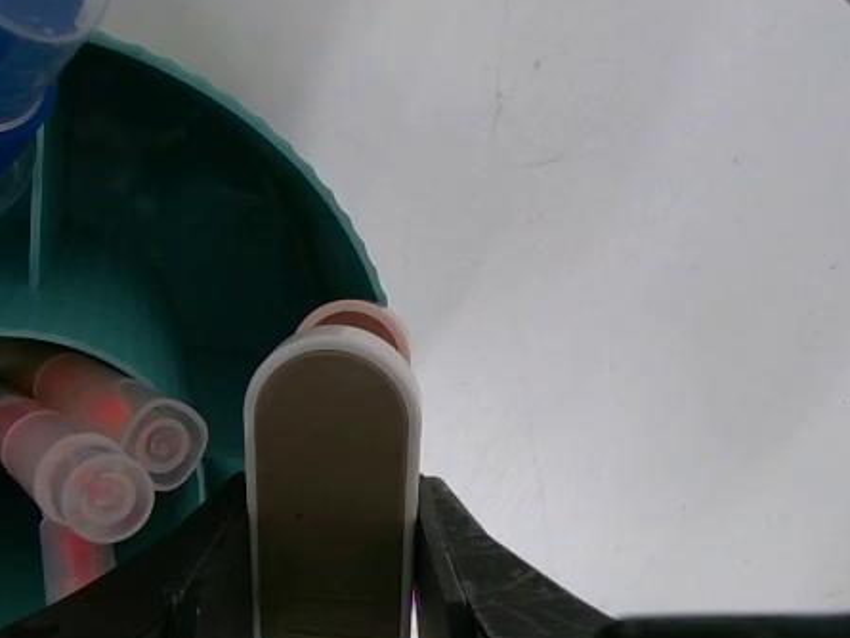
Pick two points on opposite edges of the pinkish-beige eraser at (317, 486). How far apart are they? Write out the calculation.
Real size ≈ 2.7 cm
Edge pixels: (247, 486), (417, 486)
Size in pixels = 417 - 247 = 170 px
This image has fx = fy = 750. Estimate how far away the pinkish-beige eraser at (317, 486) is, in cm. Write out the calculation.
Depth = focal length * real size / size in pixels = 750 * 2.7 / 170 = 11.9 cm
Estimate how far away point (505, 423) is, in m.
0.284
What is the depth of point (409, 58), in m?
0.225
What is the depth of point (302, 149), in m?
0.227
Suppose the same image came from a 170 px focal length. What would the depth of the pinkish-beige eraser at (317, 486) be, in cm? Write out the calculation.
Depth = focal length * real size / size in pixels = 170 * 2.7 / 170 = 2.7 cm
